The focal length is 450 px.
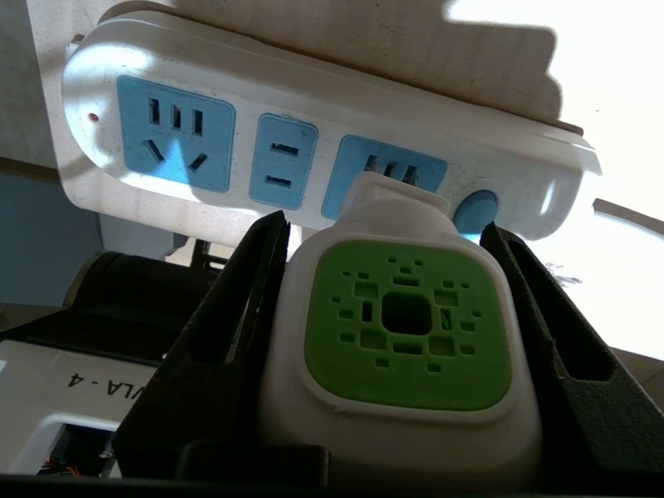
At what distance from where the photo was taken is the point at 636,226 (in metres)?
0.184

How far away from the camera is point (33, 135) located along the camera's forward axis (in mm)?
1185

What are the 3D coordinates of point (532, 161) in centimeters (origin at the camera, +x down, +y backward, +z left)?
(-3.0, -15.2, -7.0)

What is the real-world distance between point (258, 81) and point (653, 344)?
23.6 centimetres

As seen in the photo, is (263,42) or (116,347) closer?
(263,42)

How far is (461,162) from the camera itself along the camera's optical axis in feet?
0.505

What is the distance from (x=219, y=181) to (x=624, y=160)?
0.508 ft

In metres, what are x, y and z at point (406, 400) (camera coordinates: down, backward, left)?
(0.024, -0.069, -0.012)

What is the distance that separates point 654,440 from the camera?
63 millimetres

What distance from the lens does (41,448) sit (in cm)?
34.2

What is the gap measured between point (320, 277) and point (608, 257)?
0.560 feet

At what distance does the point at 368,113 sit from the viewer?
14.7 centimetres

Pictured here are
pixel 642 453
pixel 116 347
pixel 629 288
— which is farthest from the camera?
pixel 116 347

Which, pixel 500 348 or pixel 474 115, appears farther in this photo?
pixel 474 115

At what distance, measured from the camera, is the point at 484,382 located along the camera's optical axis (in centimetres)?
7.1

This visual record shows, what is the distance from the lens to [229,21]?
0.513 feet

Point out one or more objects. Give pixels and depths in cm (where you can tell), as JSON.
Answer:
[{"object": "round blue button", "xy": [476, 209], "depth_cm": 16.1}, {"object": "white power strip", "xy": [214, 104]}]

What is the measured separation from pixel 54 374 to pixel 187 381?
36.6cm
